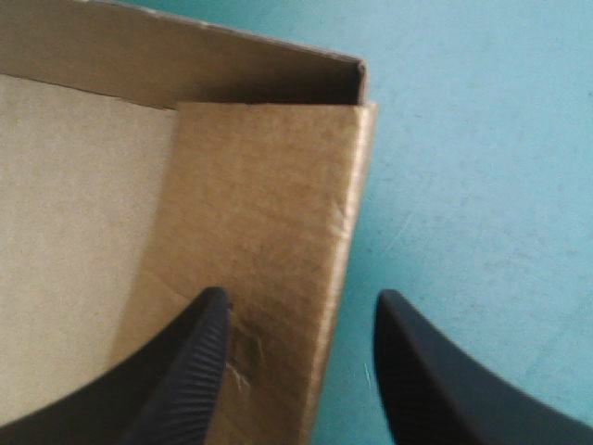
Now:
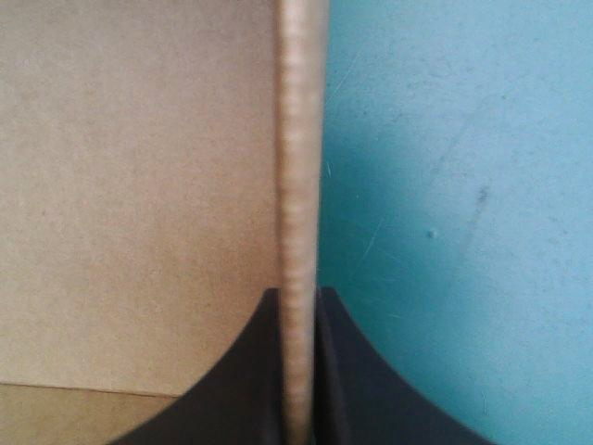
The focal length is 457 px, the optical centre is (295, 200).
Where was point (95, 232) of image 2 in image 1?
out of view
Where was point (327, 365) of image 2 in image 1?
on the gripper
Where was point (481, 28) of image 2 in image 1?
[587, 197]
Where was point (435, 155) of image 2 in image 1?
[519, 367]
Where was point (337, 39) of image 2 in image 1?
[384, 184]
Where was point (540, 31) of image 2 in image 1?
out of view
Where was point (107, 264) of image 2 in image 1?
out of view
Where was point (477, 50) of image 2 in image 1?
[581, 227]
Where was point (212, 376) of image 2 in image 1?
on the gripper
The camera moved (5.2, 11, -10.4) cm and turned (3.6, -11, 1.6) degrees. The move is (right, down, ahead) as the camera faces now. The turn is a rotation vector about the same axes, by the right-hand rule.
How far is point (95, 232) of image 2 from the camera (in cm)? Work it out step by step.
Match in image 1: out of view, so can't triangulate
Estimated depth ~ 17.4 cm
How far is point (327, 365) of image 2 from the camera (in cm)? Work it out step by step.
Match in image 1: it moves with the camera, so can't triangulate
Estimated depth ~ 8.3 cm
